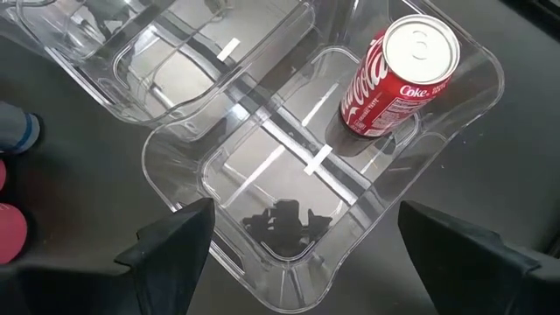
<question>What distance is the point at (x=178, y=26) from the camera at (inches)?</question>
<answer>Around 13.6 inches</answer>
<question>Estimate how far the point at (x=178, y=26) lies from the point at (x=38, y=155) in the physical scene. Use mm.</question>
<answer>Around 219 millimetres</answer>
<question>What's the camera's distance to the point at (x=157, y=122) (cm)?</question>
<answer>Around 21.5 centimetres</answer>
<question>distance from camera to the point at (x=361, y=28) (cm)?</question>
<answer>Around 29.0 centimetres</answer>
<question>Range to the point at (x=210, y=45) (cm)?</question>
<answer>Around 34.0 centimetres</answer>
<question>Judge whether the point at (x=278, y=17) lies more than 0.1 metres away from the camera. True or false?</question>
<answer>True</answer>
